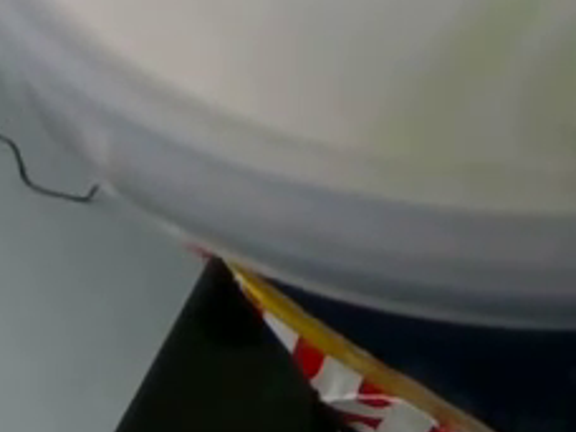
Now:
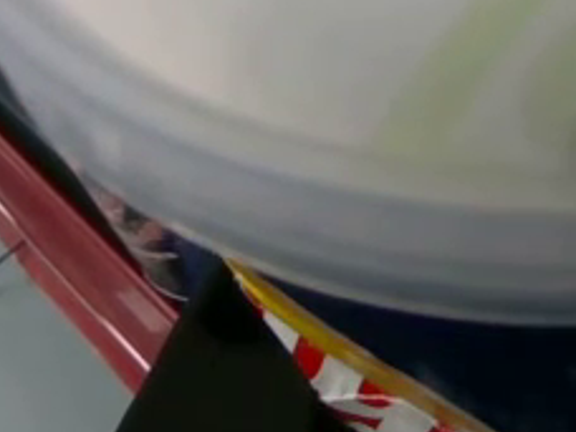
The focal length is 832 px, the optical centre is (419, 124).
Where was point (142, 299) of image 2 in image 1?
hidden
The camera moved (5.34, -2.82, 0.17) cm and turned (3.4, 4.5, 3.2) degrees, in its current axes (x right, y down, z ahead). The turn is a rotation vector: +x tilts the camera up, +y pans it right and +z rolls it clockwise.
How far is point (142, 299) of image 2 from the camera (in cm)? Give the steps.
Same point in image 1: hidden, so can't triangulate
Depth by eye: about 29.4 cm
